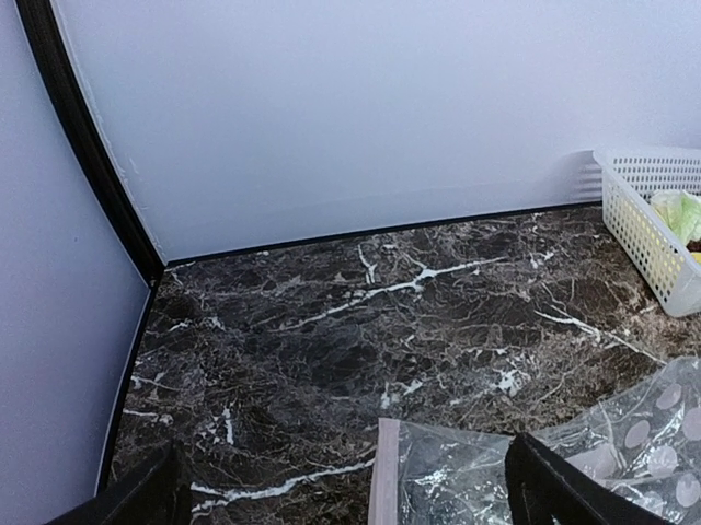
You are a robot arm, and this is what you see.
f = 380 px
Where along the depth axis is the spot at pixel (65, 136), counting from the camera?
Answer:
Maybe 14.3 inches.
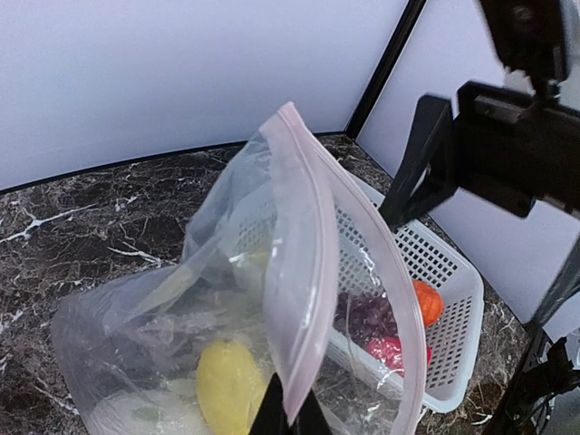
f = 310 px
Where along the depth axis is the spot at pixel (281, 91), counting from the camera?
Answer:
Maybe 25.0 inches.
